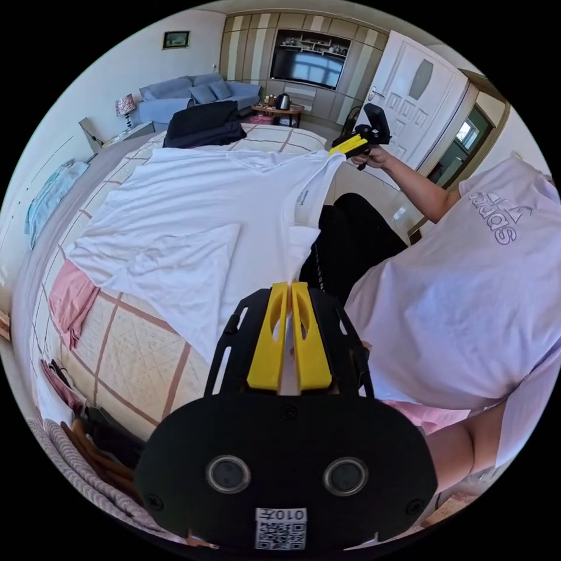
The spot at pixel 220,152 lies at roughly 44cm from the camera.
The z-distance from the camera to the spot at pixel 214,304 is 25cm.
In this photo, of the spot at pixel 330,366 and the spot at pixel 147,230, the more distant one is the spot at pixel 147,230.
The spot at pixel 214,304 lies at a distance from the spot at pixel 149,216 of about 32cm.
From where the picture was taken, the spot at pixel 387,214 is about 130cm away.
